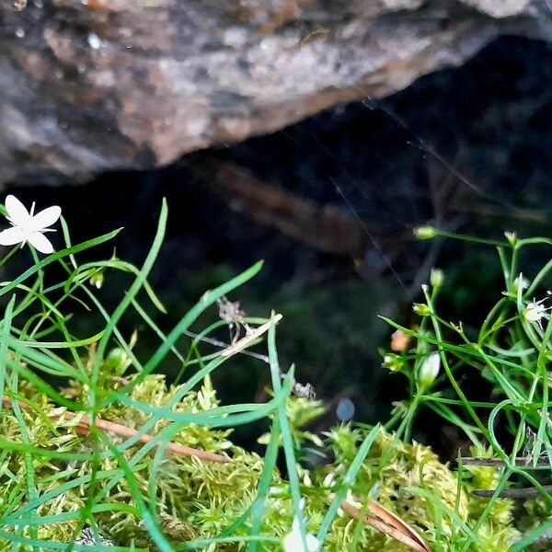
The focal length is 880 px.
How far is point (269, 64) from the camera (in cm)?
15.2
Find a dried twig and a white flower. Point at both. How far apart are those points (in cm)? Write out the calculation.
Dried twig: at (501, 462), depth: about 13.2 cm
White flower: at (429, 370), depth: about 13.8 cm
Offset across the image: about 1.7 cm
Depth offset = 13.8 - 13.2 = 0.6 cm
Distance = sqrt(offset across the image^2 + depth offset^2) = sqrt(1.7^2 + 0.6^2) = 1.8 cm
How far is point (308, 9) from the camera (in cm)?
14.5
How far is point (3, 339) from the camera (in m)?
0.11
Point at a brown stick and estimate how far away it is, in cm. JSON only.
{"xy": [387, 524], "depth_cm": 12.4}
